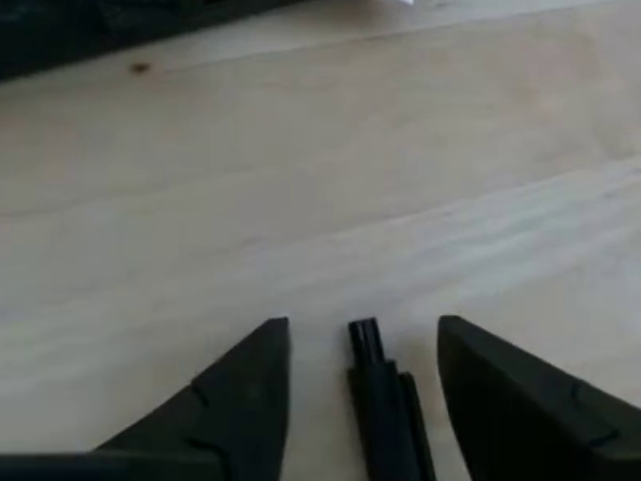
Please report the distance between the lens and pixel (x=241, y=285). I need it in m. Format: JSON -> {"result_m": 0.101}
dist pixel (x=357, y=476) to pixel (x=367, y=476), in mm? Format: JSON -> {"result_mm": 2}
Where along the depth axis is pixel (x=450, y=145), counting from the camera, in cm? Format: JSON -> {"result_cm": 11.7}
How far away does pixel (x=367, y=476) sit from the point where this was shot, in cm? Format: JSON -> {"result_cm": 9.8}
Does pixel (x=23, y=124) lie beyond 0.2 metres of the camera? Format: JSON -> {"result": false}
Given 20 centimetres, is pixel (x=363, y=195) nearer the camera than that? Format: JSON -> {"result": true}
